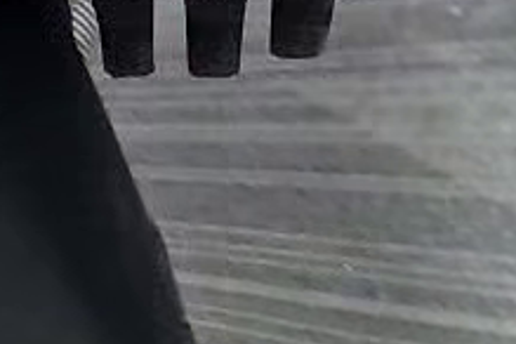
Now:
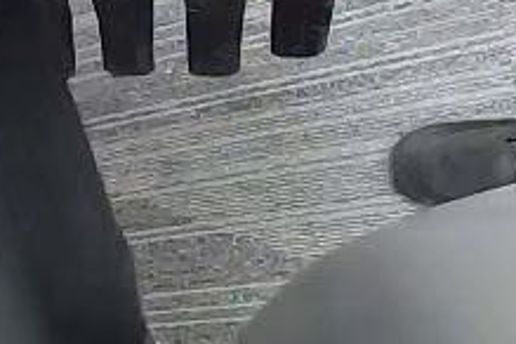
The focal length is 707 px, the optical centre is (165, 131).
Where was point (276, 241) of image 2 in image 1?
out of view
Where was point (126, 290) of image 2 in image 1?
on the gripper
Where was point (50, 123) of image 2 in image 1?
on the gripper
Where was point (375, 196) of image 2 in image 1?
out of view
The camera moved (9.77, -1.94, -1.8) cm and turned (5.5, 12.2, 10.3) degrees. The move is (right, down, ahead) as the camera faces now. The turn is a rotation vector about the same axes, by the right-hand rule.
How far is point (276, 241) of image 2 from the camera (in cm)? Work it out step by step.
Match in image 1: out of view, so can't triangulate
Depth by eye ~ 62.2 cm
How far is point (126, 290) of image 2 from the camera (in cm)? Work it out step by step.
Match in image 1: it moves with the camera, so can't triangulate
Depth by eye ~ 7.2 cm
